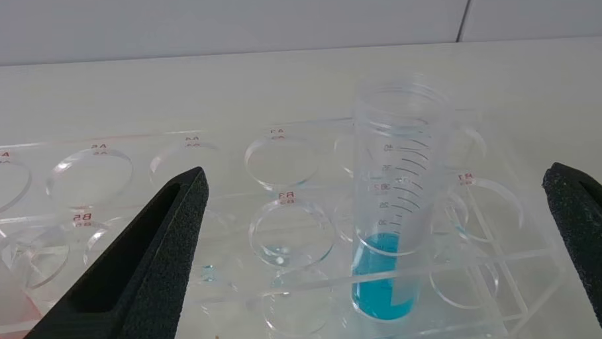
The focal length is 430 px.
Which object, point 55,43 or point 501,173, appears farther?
point 55,43

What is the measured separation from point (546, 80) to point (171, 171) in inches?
12.15

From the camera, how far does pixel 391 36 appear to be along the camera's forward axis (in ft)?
1.221

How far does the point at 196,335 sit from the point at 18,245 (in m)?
0.118

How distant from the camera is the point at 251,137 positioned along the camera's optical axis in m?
0.301

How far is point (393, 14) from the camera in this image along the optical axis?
35.6 centimetres

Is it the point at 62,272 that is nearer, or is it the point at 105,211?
the point at 62,272

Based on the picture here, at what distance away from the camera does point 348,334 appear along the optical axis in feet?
0.680

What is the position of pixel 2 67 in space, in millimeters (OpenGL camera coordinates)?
(-224, 77, -351)

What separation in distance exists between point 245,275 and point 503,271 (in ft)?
0.468

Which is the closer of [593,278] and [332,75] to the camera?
[593,278]

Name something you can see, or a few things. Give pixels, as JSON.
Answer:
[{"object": "clear acrylic tube rack", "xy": [295, 249]}]

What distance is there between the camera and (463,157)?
28.7cm

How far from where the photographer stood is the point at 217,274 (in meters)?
0.224

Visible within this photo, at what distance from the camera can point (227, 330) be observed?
20.7 centimetres

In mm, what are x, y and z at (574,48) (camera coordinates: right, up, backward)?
(259, 116, -384)

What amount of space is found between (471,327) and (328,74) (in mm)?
222

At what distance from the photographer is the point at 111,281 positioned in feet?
0.271
